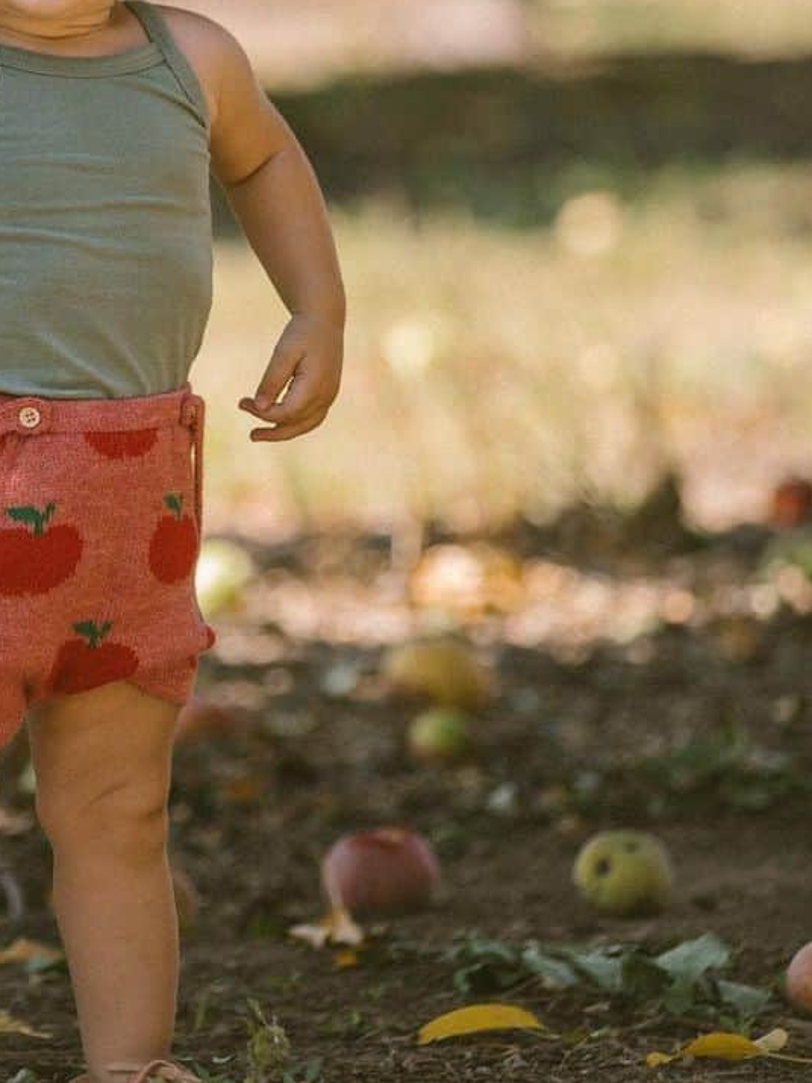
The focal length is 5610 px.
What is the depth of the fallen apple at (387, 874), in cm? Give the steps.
Endpoints: (320, 874), (440, 874)
Real size ≈ 15.8 cm
Size in the image = 440 - 320 = 120 px
Distance = focal length · real size / size in the image = 5610 · 15.8 / 120 = 738.6 cm
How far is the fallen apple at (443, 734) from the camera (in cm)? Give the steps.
Endpoints: (406, 733), (471, 733)
Real size ≈ 10.7 cm
Size in the image = 471 - 406 = 65 px
Distance = focal length · real size / size in the image = 5610 · 10.7 / 65 = 923.5 cm
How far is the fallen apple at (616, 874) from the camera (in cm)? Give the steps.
Endpoints: (571, 874), (674, 874)
Real size ≈ 13.3 cm
Size in the image = 674 - 571 = 103 px
Distance = focal length · real size / size in the image = 5610 · 13.3 / 103 = 724.4 cm
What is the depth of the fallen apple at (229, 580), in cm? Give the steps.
Endpoints: (217, 538), (217, 621)
Real size ≈ 16.9 cm
Size in the image = 621 - 538 = 83 px
Distance = focal length · real size / size in the image = 5610 · 16.9 / 83 = 1142.3 cm
